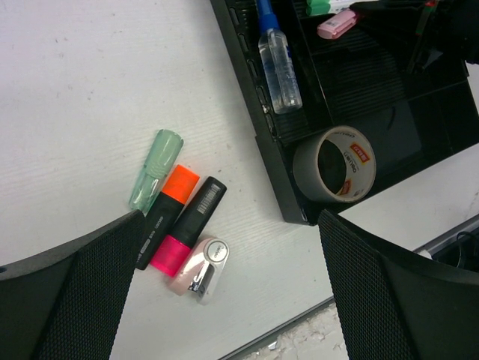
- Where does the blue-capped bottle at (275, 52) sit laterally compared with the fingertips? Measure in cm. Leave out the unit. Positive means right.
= 4.4
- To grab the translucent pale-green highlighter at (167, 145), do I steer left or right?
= left
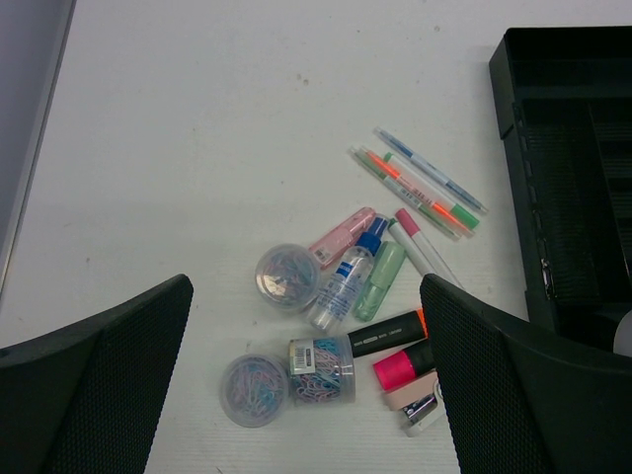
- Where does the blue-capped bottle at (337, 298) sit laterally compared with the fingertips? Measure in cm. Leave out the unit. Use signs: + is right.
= 2.3
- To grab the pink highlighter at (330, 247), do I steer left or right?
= right
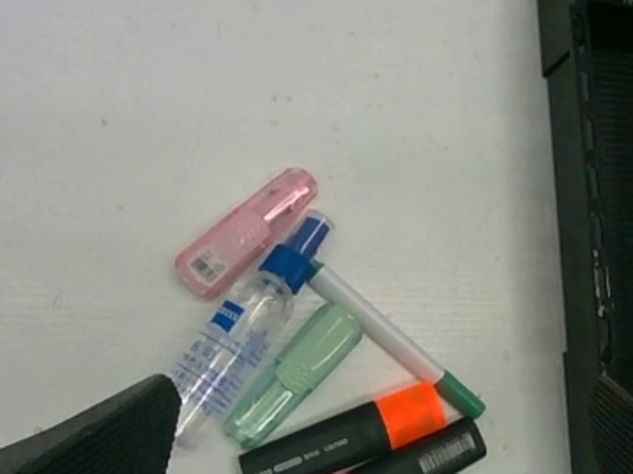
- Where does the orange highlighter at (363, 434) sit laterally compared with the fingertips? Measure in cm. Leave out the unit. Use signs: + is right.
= -1.6
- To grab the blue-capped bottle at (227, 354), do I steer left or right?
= left
